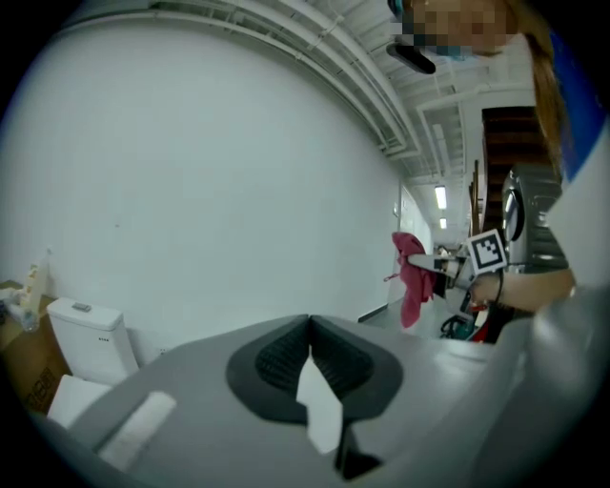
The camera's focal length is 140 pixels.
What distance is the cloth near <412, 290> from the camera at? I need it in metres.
The cloth near <412, 290> sits about 0.260 m away.
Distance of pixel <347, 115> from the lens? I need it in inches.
48.8 in.
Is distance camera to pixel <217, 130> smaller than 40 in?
Yes
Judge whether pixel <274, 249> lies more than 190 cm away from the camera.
No
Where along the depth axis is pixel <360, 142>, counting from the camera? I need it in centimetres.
Close to 138.4 cm.
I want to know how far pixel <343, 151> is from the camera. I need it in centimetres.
About 119.5 cm.
